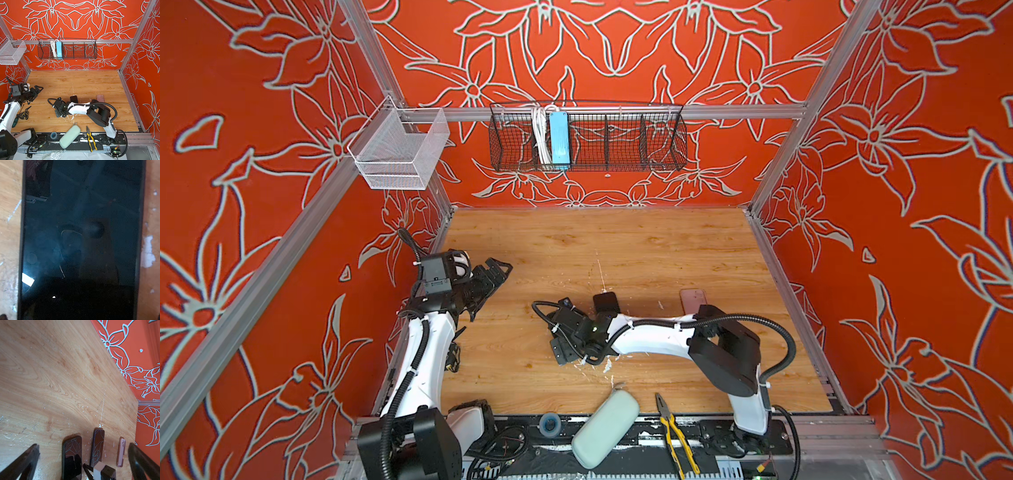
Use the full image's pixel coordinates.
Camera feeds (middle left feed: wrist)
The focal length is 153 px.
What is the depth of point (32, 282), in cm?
10.2
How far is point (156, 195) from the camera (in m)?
0.10
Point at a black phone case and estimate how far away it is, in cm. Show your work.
Location: (143, 200)
Edge pixels: (19, 250), (140, 255)
Apparent size = sqrt((140 - 19)**2 + (255 - 250)**2) = 121 px
Actual size ~ 8.0 cm
Depth = focal length * actual size / apparent size = 153 * 8.0 / 121 = 10.1 cm
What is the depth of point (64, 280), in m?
0.10
